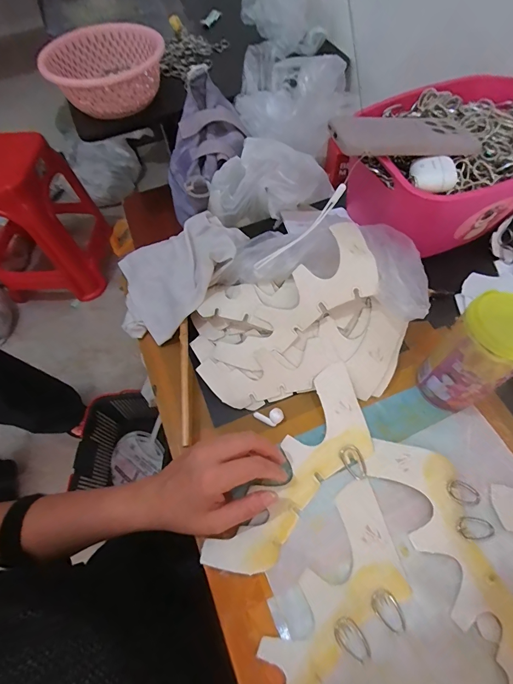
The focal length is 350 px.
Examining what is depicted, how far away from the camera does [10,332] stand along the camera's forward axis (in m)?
1.35

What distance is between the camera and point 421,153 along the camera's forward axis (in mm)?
394

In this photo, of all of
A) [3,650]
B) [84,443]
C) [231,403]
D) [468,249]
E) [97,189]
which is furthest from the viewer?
[97,189]

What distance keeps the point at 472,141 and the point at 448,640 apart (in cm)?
49.8

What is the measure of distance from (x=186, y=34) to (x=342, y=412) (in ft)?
3.29

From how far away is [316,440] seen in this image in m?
0.37

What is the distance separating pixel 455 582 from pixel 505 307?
9.44 inches

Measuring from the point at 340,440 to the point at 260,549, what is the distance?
12.8 centimetres

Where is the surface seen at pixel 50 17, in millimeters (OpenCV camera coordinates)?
(-600, -943, 1028)

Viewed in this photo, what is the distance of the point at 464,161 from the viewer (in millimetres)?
408

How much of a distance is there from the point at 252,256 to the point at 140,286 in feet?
0.51

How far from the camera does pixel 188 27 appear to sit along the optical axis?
89.2 centimetres

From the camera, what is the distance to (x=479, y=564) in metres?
0.31

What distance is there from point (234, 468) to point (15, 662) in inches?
6.86

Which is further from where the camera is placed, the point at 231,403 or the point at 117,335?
the point at 117,335

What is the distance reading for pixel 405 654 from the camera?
284 millimetres

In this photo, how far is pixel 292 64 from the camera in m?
0.71

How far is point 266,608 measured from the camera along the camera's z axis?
0.31 meters

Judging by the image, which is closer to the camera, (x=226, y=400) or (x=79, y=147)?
(x=226, y=400)

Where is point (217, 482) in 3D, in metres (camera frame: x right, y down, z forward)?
(-0.033, 0.118, 0.298)

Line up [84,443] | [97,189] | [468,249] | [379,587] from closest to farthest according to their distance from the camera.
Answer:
[379,587] < [468,249] < [84,443] < [97,189]

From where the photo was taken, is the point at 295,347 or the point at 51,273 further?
the point at 51,273

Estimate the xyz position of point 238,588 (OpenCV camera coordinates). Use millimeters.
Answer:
(-16, 218, 312)
